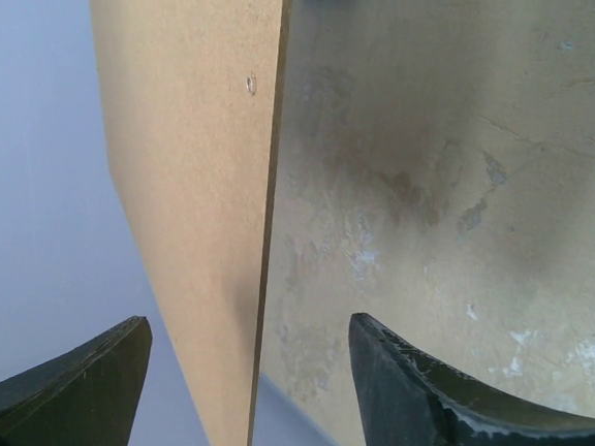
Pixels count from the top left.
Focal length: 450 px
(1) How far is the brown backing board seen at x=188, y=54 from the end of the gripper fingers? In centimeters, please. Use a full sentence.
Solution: Right now, the brown backing board seen at x=188, y=54 is 10.2 cm from the gripper tips.
